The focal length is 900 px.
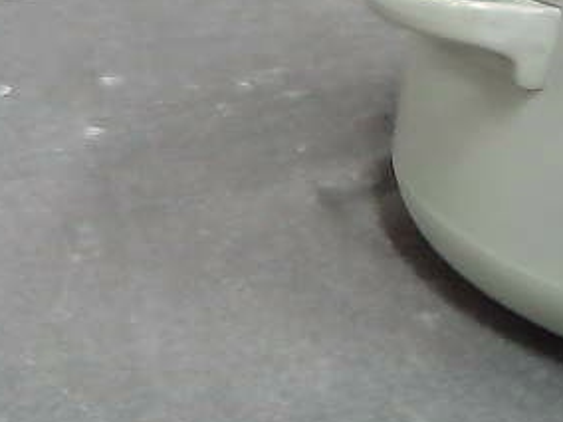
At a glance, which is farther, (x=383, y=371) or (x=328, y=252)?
(x=328, y=252)

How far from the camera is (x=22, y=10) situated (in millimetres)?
656

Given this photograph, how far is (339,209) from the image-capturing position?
0.416m

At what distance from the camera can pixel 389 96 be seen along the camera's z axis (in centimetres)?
53.0

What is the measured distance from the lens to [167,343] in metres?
0.325

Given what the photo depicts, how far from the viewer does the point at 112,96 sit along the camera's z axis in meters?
0.525

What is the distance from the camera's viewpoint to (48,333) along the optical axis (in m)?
0.326

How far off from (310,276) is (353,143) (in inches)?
4.97

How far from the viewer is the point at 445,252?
343mm

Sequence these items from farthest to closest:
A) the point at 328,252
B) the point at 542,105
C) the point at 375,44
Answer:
the point at 375,44
the point at 328,252
the point at 542,105

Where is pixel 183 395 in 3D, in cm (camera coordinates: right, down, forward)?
(-3.3, 6.3, 30.1)

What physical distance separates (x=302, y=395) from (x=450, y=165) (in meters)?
0.095

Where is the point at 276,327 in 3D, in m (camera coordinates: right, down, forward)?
(-0.002, 0.044, 0.336)

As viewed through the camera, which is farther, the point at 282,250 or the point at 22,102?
the point at 22,102

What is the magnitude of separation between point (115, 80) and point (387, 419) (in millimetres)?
320

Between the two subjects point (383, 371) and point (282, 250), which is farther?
point (282, 250)

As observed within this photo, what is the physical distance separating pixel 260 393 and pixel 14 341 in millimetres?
94

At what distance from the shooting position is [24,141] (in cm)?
46.9

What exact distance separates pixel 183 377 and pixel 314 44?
34.0 centimetres

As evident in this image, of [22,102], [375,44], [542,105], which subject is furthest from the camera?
[375,44]

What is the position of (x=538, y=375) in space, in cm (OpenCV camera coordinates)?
(8.8, 5.7, 31.9)

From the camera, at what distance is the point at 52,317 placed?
33.5 cm

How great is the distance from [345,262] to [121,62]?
0.258 metres
